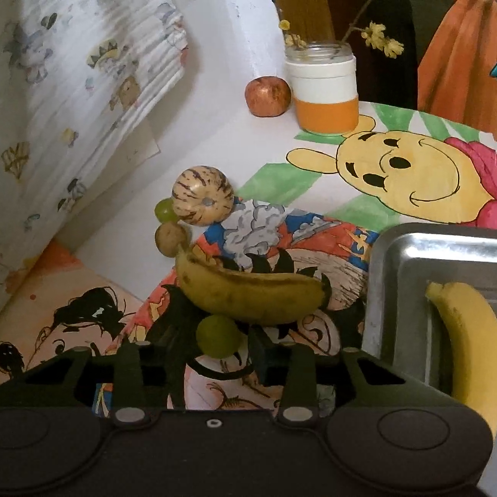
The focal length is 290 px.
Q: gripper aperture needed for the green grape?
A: 2.6 centimeters.
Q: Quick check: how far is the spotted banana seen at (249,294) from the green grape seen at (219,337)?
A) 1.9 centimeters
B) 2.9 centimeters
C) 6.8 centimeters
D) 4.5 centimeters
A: B)
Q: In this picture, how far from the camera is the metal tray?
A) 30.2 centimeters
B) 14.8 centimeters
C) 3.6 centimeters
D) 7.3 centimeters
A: B)
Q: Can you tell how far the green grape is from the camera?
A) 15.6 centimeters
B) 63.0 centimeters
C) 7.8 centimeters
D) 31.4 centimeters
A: A)
